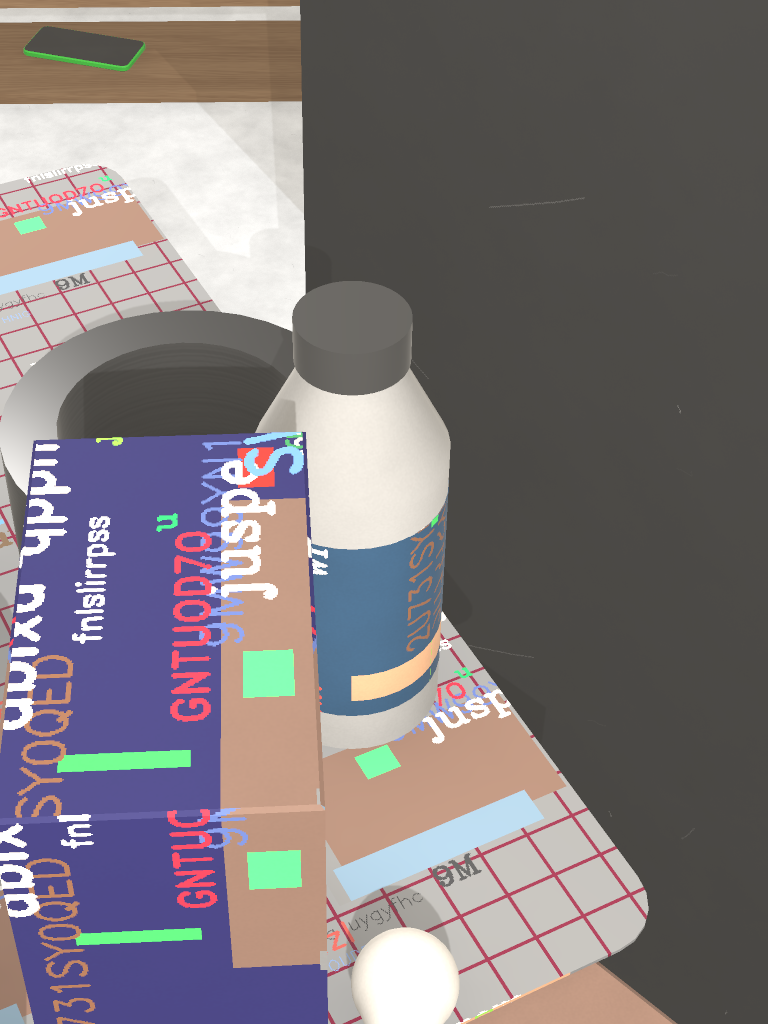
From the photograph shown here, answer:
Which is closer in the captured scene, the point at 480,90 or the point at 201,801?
the point at 201,801

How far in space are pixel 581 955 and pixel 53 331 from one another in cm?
31.7

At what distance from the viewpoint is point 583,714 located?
1035mm

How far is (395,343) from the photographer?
1.413 ft

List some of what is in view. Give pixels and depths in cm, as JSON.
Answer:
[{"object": "bottle", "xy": [369, 509], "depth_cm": 44.8}]

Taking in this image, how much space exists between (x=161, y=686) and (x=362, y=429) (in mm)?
136

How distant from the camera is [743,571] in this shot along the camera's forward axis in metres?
0.872

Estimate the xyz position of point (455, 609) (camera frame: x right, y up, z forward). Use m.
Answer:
(0.044, -0.060, 1.077)

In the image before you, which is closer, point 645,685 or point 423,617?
point 423,617

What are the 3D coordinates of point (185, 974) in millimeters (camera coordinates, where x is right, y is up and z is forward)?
(-38, -88, 336)

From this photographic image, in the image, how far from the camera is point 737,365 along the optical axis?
80.5 cm

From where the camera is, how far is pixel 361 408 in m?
0.440

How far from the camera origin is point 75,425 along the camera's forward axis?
0.565 m

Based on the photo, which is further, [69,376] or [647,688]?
[647,688]

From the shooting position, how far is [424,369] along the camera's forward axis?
3.205 ft

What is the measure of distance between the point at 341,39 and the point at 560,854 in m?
0.525

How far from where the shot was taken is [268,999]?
344 millimetres

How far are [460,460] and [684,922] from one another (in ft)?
1.050
